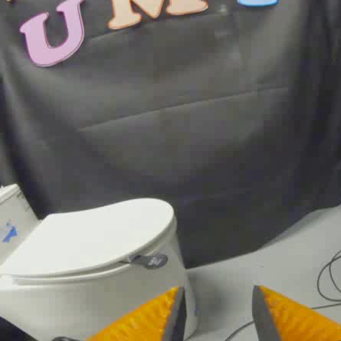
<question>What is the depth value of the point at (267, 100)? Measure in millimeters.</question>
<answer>750mm</answer>
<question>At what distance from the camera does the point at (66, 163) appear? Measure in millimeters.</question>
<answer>872mm</answer>
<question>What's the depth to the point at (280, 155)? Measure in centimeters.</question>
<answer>80cm</answer>
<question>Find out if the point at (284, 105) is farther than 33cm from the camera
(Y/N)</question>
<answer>Y</answer>
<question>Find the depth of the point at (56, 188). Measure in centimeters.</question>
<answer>90cm</answer>
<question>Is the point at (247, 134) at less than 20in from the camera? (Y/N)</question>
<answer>N</answer>
